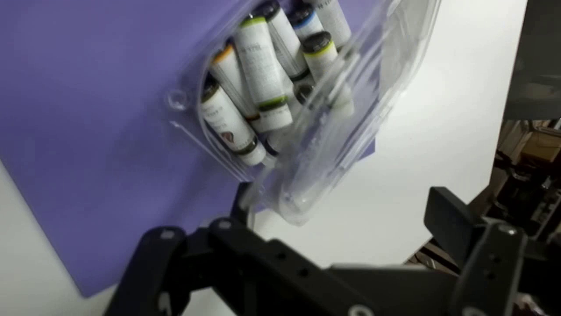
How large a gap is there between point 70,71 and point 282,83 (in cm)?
12.9

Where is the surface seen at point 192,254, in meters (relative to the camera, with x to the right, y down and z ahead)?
(-0.031, 0.032, 0.110)

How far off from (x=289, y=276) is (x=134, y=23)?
0.615 ft

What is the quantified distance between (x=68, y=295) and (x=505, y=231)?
27.9 cm

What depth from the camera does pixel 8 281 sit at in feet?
0.694

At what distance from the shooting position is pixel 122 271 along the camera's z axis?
258 mm

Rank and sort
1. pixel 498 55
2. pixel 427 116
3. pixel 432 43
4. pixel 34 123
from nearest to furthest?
pixel 34 123
pixel 432 43
pixel 427 116
pixel 498 55

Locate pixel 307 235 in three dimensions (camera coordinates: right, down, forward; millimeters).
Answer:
(31, 91, 384)

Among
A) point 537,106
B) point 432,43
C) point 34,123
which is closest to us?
point 34,123

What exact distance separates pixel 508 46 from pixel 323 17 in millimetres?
433

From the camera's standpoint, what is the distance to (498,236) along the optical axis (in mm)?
110

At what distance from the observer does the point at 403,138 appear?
433 millimetres

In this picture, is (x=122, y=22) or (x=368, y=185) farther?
(x=368, y=185)

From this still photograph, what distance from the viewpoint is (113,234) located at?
241 millimetres

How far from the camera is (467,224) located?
4.99 inches

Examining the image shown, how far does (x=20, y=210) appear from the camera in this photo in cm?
20.1

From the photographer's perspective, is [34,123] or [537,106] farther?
[537,106]

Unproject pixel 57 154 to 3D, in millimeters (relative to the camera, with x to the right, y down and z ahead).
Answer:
(-140, -3, 201)

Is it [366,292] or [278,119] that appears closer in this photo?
[366,292]

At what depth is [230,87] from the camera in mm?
228

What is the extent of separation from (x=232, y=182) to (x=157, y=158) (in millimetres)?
72

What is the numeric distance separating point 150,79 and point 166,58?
0.058 feet

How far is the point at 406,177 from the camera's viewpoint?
0.476m
